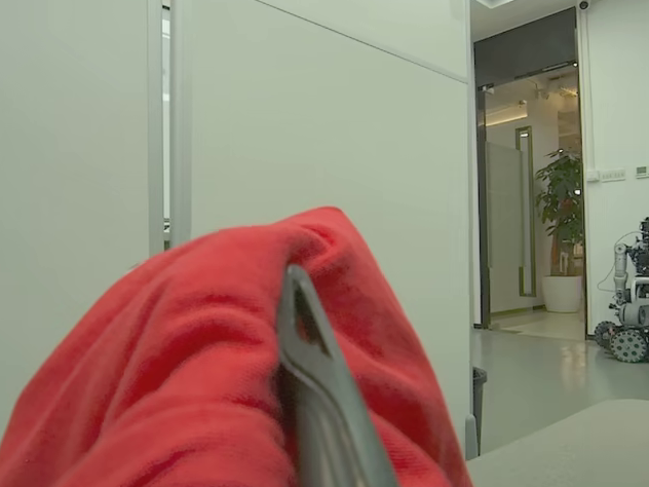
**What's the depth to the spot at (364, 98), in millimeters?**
1247 millimeters.

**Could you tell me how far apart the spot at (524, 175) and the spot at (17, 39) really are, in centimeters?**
479.6 centimeters.

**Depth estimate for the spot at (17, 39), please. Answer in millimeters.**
672 millimeters.

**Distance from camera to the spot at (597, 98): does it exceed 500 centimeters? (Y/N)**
N.

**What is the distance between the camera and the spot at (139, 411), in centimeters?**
6.3 centimeters.

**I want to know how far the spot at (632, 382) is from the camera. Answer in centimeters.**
299.1 centimeters.

